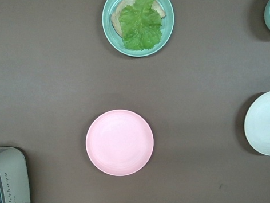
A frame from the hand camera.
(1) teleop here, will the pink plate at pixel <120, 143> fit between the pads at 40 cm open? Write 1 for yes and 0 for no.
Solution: 1
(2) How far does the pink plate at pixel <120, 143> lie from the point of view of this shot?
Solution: 67.9 cm.
